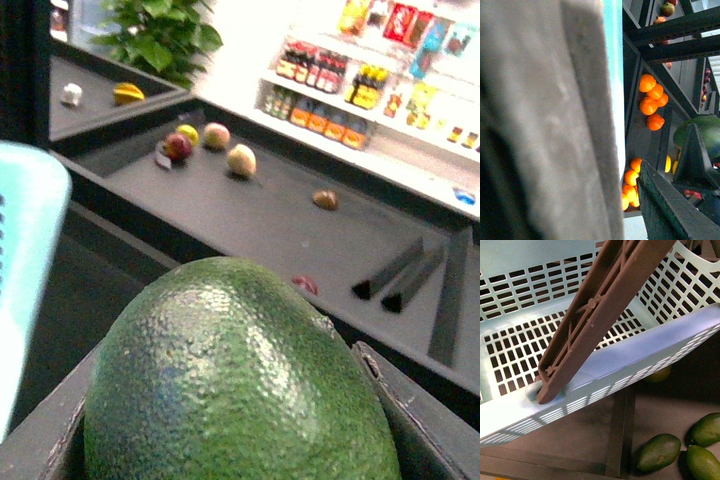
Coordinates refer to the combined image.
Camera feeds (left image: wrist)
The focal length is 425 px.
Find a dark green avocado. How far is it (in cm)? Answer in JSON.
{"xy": [232, 373], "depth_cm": 6.3}
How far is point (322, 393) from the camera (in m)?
0.067
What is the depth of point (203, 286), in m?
0.075
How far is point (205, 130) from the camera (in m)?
1.385
